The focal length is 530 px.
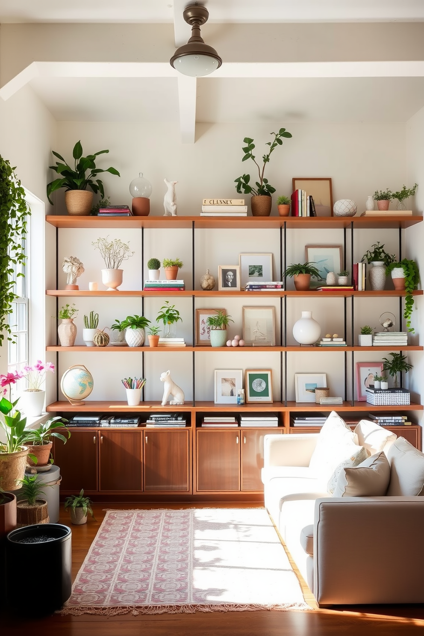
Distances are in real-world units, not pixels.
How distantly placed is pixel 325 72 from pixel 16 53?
1941mm

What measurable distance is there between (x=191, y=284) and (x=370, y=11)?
2574 millimetres

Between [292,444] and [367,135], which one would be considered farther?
[367,135]

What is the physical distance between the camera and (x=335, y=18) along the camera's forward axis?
3227 millimetres

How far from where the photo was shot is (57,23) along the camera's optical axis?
3.28 metres

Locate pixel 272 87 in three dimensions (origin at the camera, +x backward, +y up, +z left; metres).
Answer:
(-4.16, 1.81, -0.47)

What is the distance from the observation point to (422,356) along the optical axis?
4.59m

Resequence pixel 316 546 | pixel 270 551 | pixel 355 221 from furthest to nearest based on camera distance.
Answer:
pixel 355 221 → pixel 270 551 → pixel 316 546

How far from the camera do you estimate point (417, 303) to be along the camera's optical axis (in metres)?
4.74

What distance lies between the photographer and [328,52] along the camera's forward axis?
3289 millimetres

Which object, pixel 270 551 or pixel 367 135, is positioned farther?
pixel 367 135

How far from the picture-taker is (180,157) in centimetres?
492

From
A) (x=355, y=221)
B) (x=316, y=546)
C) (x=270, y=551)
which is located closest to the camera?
(x=316, y=546)

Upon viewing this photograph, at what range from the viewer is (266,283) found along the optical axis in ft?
15.1

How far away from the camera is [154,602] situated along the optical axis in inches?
113

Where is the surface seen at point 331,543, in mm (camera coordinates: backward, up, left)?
(-2738, -1161, -617)

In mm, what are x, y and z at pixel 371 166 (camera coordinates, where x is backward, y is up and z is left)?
(-4945, 1409, -1485)

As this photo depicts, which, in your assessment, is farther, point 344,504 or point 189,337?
point 189,337

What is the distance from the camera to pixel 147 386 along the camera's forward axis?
16.1 ft

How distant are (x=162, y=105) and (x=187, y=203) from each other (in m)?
0.87

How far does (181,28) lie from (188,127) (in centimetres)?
143

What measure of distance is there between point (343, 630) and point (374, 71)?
326cm

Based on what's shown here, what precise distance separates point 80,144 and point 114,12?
179 centimetres
